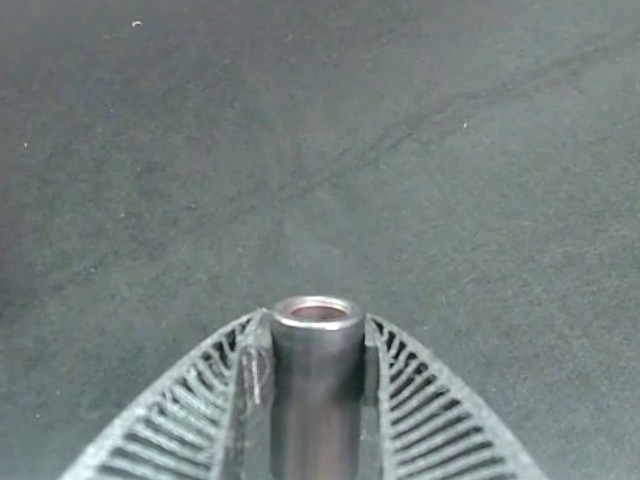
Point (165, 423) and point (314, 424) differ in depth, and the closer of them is point (165, 423).
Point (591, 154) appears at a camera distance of 10.6 inches.
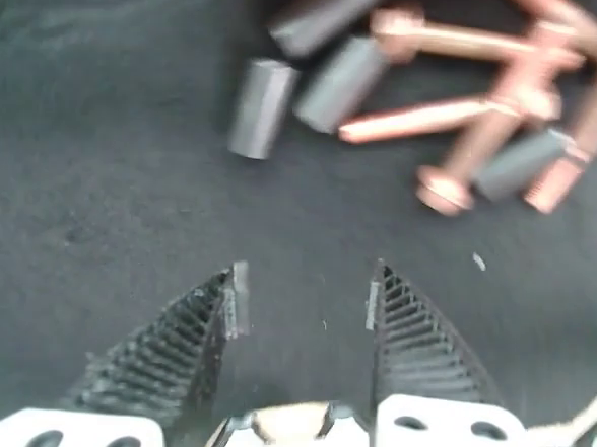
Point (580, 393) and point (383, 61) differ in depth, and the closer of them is point (383, 61).
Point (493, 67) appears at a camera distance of 6.7 inches.
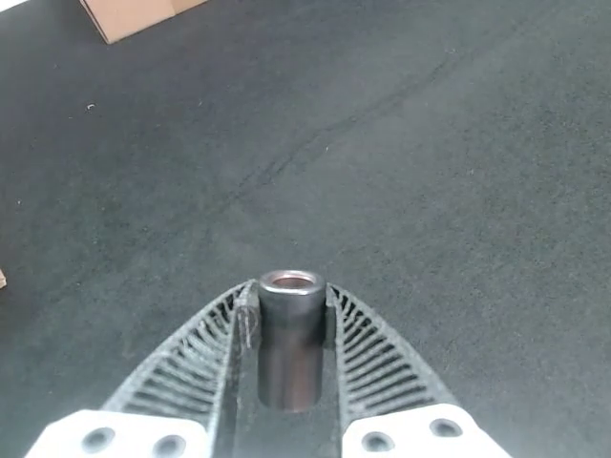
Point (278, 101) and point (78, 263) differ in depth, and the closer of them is point (78, 263).
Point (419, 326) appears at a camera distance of 9.3 inches.
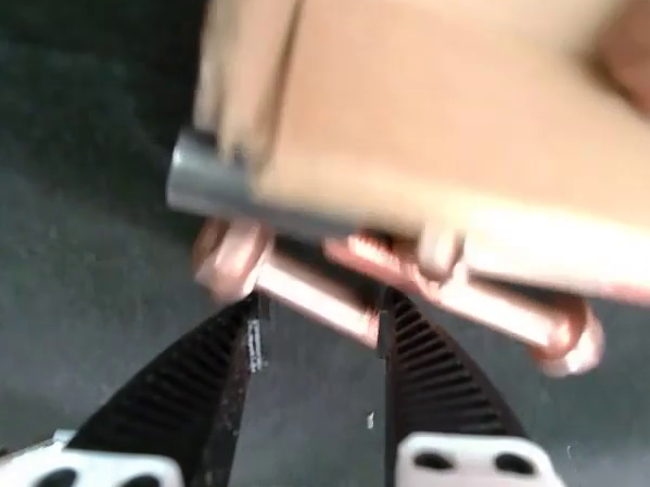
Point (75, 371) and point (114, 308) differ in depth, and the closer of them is point (114, 308).
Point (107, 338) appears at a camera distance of 6.6 inches.
